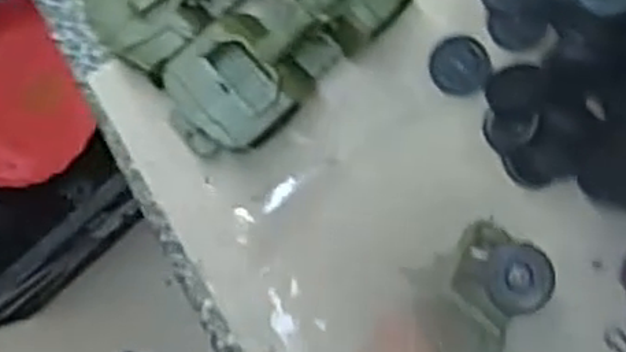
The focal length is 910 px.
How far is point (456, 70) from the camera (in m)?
0.66
